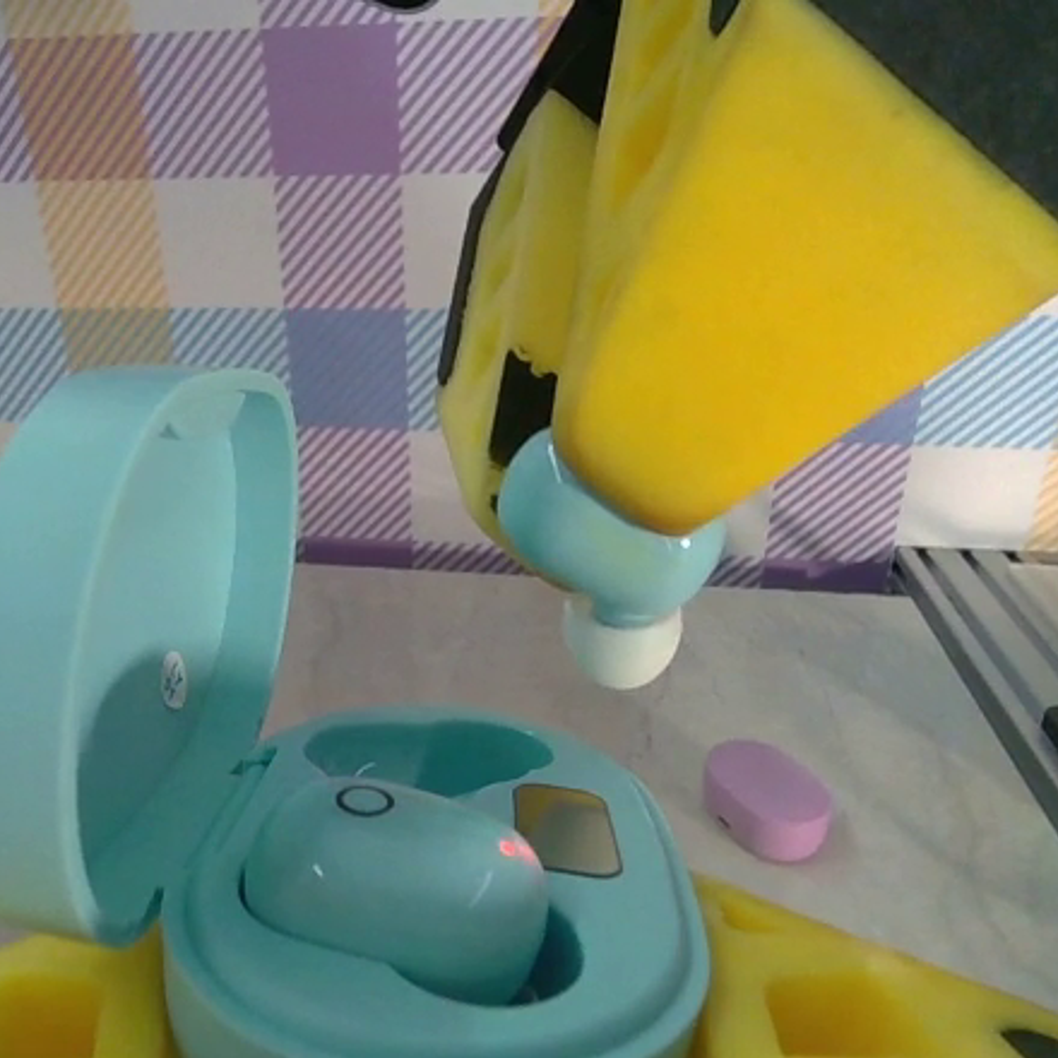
Approaching the seated earbud at pixel 364,866 to sweep it apart from the lid: come at it from the left or right, in camera terms?
Left.
If a laser dot intended for the lid fell on the seated earbud at pixel 364,866, would the dot be off to the left or right of where it should be?
Right.
